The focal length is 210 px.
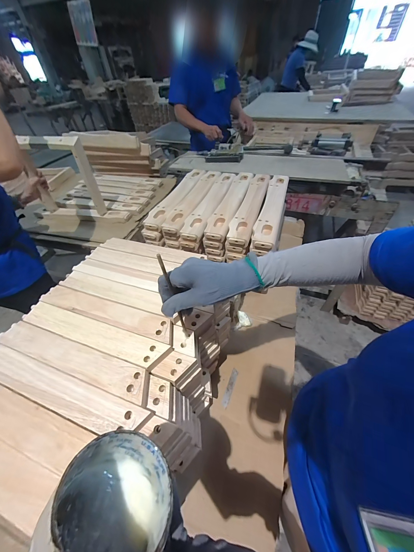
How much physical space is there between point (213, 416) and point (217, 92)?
75.83 inches

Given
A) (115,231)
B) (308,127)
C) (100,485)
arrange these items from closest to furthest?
(100,485)
(115,231)
(308,127)

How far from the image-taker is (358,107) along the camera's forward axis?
6.345 ft

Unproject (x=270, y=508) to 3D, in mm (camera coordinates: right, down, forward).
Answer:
(123, 452, 405)

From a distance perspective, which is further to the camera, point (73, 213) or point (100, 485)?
point (73, 213)

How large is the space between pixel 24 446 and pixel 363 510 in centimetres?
36.3

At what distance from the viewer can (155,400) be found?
0.983 feet

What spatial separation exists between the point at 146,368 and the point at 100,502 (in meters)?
0.152

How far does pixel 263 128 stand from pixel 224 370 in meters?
1.972

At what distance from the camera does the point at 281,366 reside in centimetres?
58.4

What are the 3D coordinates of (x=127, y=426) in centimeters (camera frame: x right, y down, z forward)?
(-10.1, 19.1, 26.4)

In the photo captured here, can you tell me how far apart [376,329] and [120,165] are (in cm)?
204.4

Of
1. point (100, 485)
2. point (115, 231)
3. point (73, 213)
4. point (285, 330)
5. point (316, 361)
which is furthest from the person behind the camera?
point (316, 361)

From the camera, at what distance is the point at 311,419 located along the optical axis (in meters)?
0.344

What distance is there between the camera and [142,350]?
13.09 inches

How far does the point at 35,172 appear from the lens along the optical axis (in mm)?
965

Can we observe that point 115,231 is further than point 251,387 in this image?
Yes

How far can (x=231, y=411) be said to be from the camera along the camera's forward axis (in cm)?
52.0

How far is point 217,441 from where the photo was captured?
0.481 m

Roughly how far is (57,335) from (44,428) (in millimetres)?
145

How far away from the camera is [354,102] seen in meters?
1.967

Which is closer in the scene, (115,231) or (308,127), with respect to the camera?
(115,231)

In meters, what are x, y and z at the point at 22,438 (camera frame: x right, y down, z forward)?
(-0.233, 0.205, 0.263)
